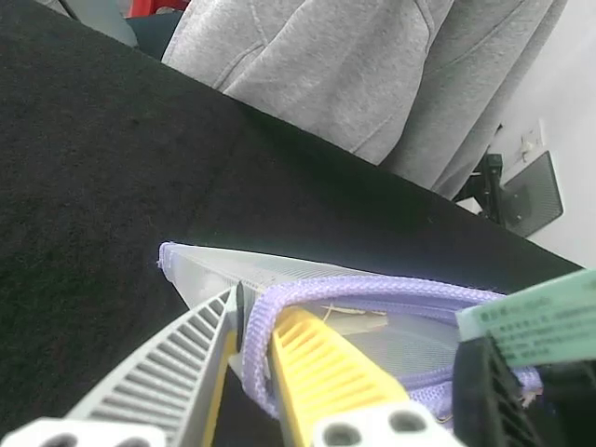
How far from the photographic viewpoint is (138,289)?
0.290m

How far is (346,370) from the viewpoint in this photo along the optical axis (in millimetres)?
92

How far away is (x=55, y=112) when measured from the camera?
34.5 centimetres

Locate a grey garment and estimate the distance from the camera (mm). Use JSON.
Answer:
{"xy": [372, 65], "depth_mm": 401}

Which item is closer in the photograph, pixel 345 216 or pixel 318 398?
pixel 318 398

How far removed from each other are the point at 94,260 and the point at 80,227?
0.028 meters

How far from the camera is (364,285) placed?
12.2 cm

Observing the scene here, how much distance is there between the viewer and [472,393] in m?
0.118

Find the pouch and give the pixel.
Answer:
(215, 272)

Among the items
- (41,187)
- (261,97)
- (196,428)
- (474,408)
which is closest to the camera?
(196,428)

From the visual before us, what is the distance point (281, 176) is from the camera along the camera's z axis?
15.27 inches

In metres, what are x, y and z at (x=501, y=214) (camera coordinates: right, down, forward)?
(0.726, -0.009, 1.434)

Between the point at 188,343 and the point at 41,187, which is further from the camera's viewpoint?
the point at 41,187

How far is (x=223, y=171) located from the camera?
1.208 ft

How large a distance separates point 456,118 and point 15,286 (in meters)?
0.526

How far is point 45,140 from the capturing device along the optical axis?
0.328m

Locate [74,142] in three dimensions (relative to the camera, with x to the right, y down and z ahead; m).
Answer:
(-0.169, -0.059, 0.335)

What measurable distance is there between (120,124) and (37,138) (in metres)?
0.063

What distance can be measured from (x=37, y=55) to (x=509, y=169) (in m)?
1.499
